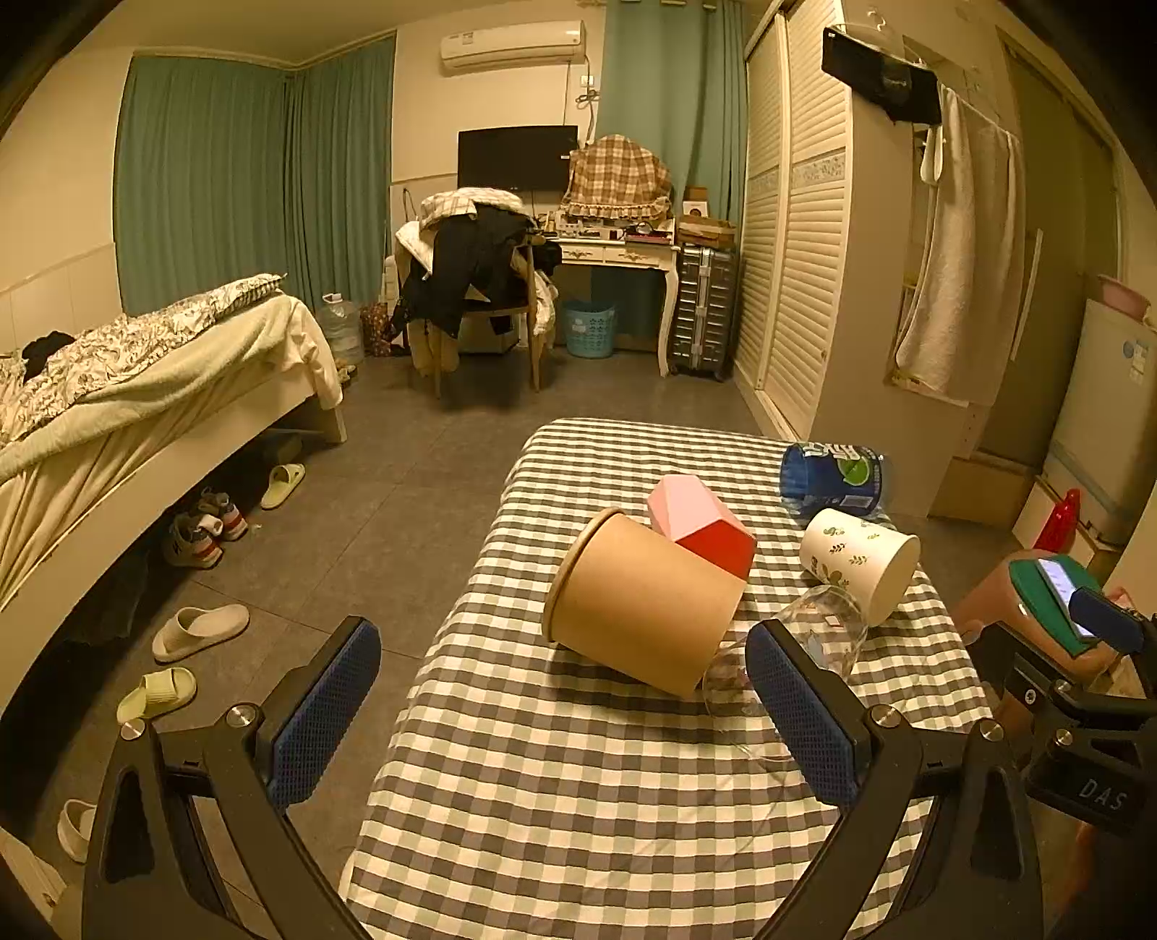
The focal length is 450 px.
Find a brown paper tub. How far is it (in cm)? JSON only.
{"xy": [633, 601], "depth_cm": 20.7}
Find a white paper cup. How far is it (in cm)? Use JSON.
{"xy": [869, 560], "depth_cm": 24.3}
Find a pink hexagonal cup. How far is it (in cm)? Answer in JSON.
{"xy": [685, 510], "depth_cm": 29.3}
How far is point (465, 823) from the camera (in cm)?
16.5
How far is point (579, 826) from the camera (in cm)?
16.7
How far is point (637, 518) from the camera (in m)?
0.38
